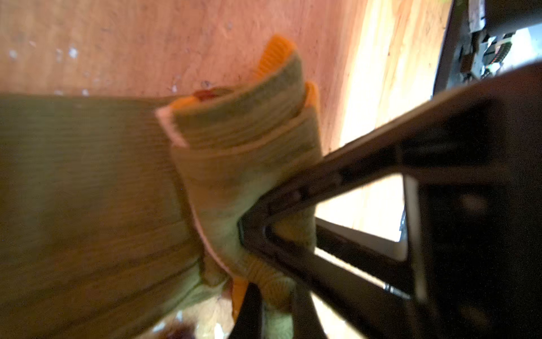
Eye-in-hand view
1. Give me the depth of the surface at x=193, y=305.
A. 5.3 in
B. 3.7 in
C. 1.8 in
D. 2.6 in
B
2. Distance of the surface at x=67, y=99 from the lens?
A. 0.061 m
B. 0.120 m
A
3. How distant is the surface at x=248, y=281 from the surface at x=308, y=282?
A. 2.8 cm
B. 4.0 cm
A
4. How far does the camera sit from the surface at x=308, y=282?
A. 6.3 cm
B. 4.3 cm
A
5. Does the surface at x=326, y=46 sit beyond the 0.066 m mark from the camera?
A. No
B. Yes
B
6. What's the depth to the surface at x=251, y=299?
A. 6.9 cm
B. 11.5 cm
A
